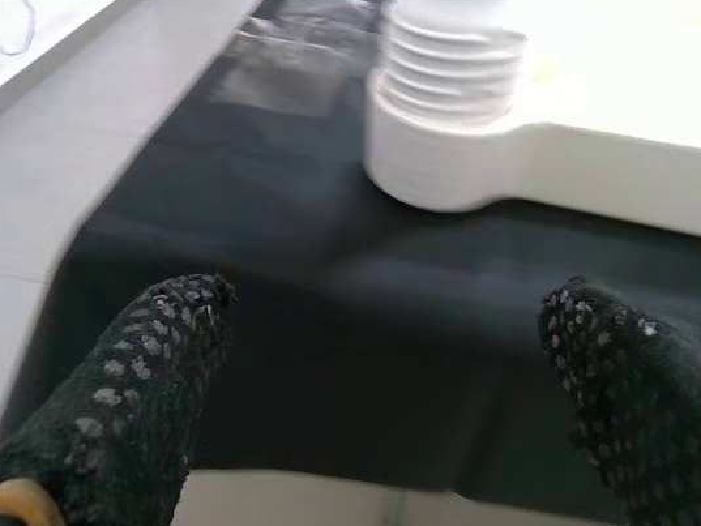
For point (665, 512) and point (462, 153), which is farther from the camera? Point (462, 153)
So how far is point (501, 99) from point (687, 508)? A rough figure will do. 138 mm
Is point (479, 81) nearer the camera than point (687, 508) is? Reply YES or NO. NO
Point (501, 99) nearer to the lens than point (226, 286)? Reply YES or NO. NO
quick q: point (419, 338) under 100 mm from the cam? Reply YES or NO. NO
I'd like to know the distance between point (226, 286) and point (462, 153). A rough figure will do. 108 mm
